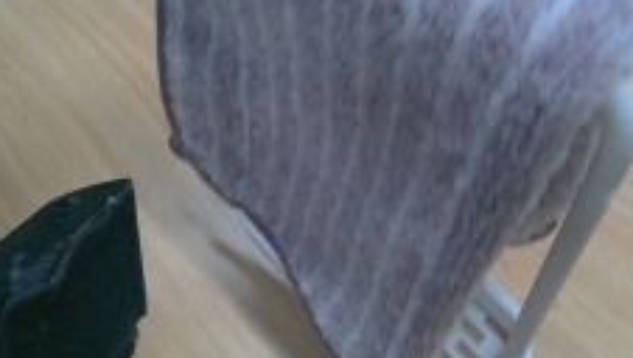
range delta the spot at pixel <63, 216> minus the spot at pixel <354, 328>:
-11.6 cm.
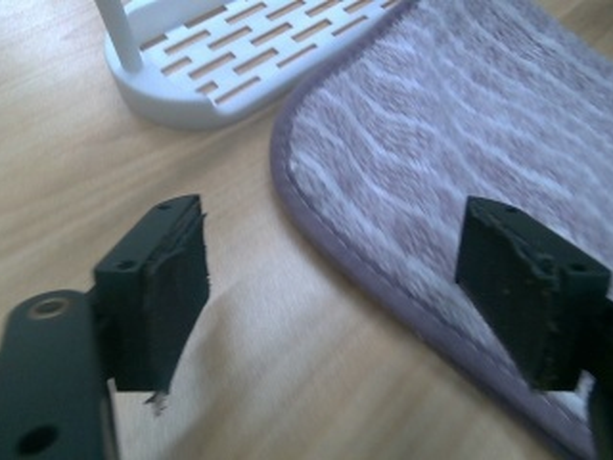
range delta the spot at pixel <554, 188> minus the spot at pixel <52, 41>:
-3.4 cm.
